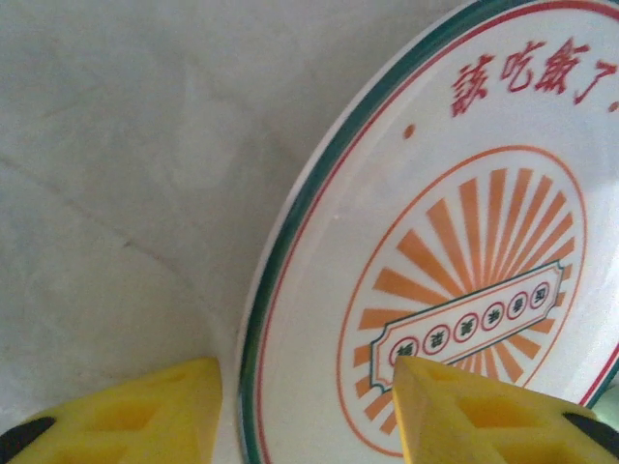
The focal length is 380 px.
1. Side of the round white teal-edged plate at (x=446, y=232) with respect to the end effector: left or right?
right
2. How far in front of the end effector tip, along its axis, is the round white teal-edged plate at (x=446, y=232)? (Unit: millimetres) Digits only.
29
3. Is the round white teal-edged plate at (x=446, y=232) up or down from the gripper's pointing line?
up
